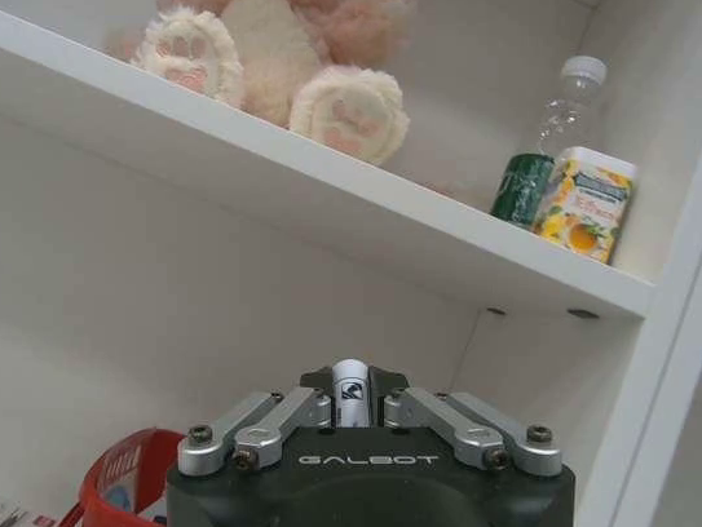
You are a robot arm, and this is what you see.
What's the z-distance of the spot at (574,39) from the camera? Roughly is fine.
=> 54 cm
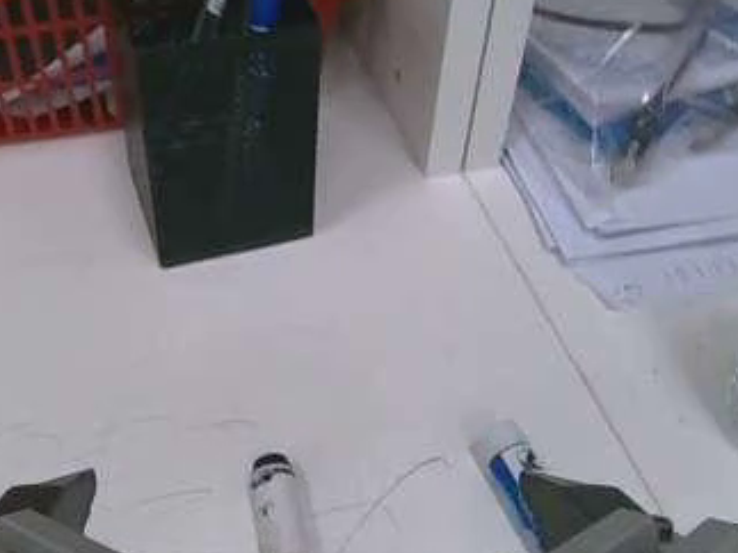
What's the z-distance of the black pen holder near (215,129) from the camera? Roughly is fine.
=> 35 cm
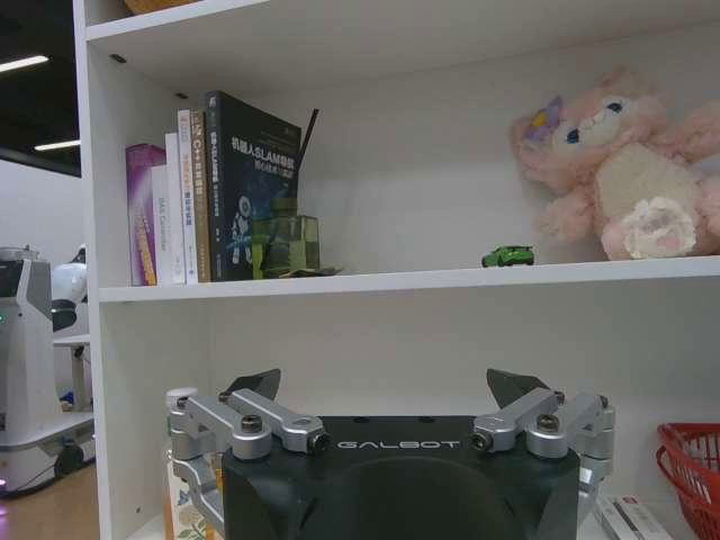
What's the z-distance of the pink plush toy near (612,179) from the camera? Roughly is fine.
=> 55 cm
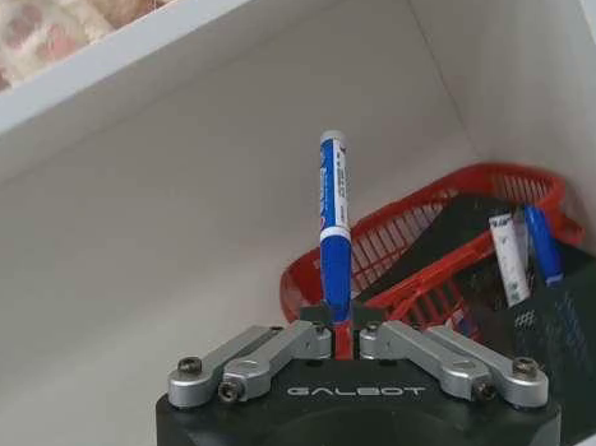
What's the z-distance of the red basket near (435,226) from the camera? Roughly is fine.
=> 51 cm
